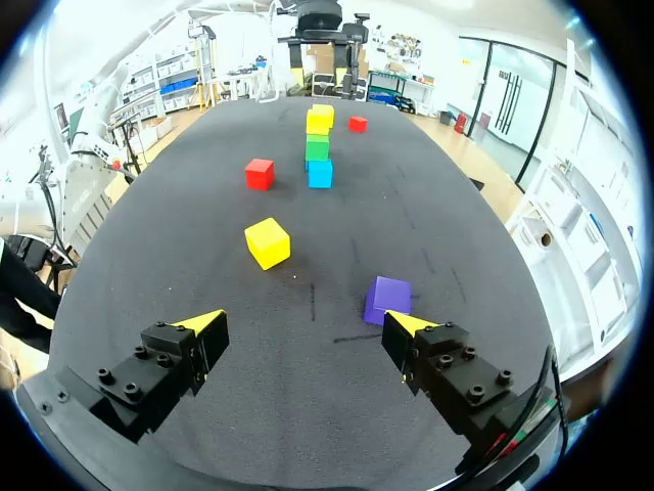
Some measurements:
Question: From the surface at (489,167), how far is the surface at (296,186) in centimeters?
Answer: about 329.3 cm

Question: Could you figure out which of the surface at (177,125) and the surface at (296,186) is farther away?
Answer: the surface at (177,125)

Question: Which is the closer of the two, the surface at (290,404) or the surface at (285,199)?
Answer: the surface at (290,404)

